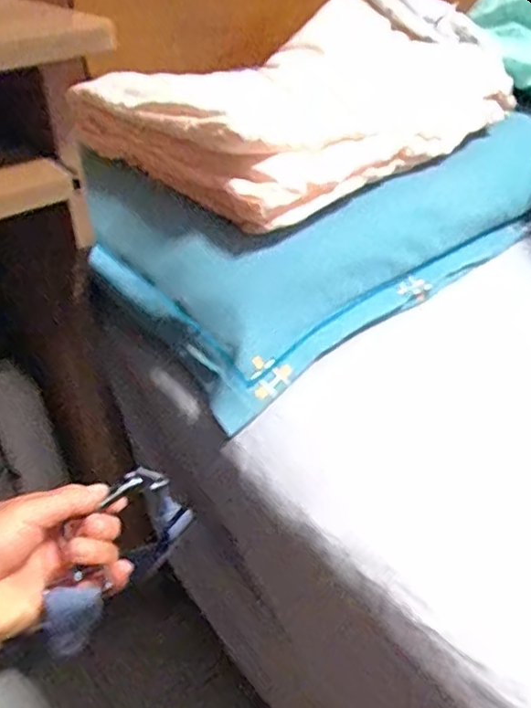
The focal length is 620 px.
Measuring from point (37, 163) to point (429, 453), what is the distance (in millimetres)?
348

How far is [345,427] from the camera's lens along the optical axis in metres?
0.46

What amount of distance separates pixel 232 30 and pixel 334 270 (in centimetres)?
62.0

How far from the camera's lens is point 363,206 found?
23.32 inches

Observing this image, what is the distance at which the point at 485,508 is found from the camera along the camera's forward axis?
39.7cm

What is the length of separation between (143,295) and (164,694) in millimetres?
533

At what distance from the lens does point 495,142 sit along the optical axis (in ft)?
2.44

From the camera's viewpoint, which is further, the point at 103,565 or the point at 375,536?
the point at 375,536

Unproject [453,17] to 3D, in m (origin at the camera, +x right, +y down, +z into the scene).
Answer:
(0.244, -0.437, 0.824)

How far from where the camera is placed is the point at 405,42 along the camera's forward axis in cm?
80.2

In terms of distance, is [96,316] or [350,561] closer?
[350,561]

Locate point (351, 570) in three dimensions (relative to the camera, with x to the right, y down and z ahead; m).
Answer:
(0.053, 0.133, 0.377)

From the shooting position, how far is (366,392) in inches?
19.11

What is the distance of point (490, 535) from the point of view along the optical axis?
382 millimetres

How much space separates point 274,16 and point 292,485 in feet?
2.87

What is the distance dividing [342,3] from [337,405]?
2.107 feet

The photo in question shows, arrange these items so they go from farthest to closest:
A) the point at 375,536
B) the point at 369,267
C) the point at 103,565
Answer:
the point at 369,267
the point at 375,536
the point at 103,565

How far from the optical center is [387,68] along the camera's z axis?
779mm

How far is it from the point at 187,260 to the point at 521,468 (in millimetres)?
305

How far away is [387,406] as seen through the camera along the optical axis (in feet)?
1.55

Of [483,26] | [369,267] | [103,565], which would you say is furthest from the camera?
[483,26]

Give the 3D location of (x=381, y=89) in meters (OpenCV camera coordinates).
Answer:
(0.140, -0.320, 0.762)

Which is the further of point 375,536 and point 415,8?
point 415,8
